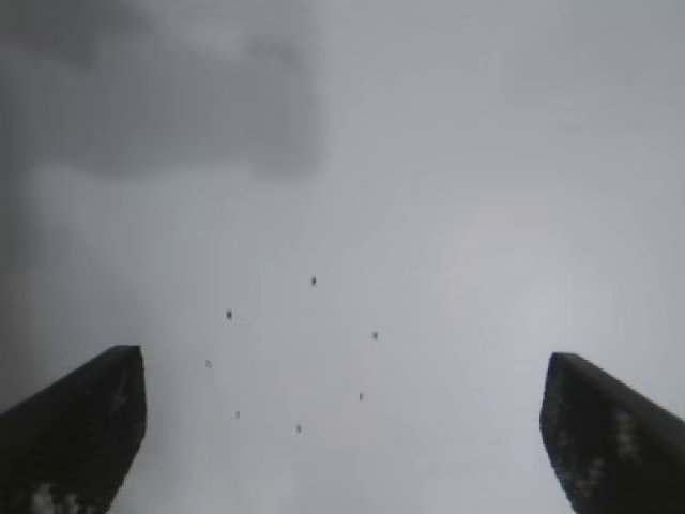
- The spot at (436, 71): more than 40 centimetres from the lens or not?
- No
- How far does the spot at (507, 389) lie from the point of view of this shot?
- 28.4 centimetres
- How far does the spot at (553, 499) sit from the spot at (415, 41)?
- 24.4 centimetres
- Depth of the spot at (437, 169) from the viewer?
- 26.5 centimetres
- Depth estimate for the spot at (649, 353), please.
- 28.3 centimetres
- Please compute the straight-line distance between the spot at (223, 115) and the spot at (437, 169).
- 10.5 centimetres
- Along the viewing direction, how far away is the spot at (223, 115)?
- 26.0 centimetres
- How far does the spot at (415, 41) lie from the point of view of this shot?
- 25.6 centimetres
